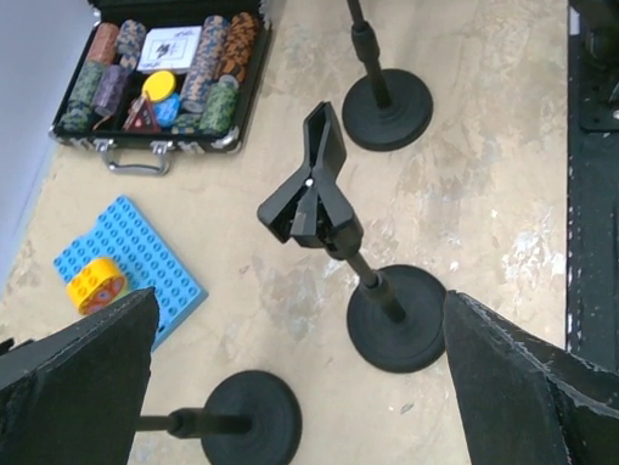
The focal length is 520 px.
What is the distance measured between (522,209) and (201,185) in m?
0.391

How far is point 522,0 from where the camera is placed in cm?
62.4

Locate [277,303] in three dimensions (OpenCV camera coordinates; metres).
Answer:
(-0.035, 0.079, 0.589)

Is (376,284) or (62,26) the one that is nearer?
(376,284)

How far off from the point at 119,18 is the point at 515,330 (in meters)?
0.837

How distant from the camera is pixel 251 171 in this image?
2.174 feet

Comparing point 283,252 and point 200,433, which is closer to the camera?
point 200,433

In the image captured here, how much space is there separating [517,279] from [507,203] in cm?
8.2

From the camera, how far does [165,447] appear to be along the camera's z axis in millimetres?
573

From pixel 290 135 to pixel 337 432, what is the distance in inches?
13.93

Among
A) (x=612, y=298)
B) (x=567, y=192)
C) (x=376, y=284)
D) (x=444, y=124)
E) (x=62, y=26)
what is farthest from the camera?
(x=62, y=26)

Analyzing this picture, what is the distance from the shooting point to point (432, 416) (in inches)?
19.65

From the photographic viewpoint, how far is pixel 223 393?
0.558 meters

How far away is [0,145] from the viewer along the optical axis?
29.16 inches

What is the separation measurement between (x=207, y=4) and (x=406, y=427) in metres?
0.612

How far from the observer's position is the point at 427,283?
1.753ft

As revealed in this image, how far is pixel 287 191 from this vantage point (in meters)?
0.272

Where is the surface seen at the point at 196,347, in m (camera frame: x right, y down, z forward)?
(-0.128, 0.130, 0.602)

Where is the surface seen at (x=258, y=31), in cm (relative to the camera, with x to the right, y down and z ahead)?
(-6.9, -27.2, 69.8)

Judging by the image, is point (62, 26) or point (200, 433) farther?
point (62, 26)

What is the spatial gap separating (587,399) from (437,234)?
1.625ft

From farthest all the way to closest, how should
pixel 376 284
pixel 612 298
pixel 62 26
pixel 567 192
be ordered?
pixel 62 26, pixel 567 192, pixel 612 298, pixel 376 284

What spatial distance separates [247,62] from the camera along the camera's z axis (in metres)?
0.686
